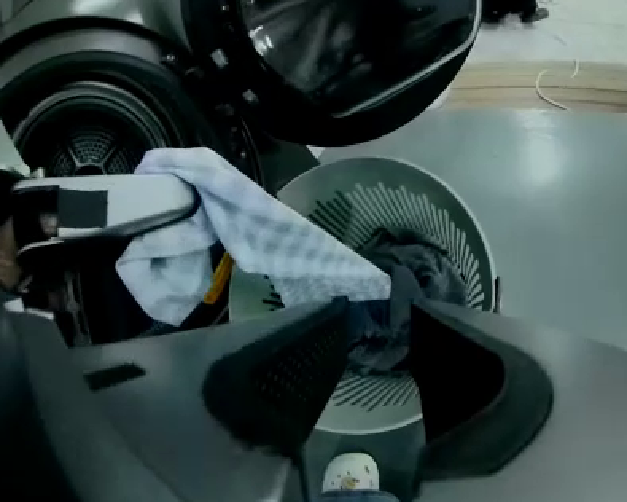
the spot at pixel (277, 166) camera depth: 434mm
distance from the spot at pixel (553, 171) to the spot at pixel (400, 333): 514mm
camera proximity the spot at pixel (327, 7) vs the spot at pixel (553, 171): the spot at pixel (327, 7)
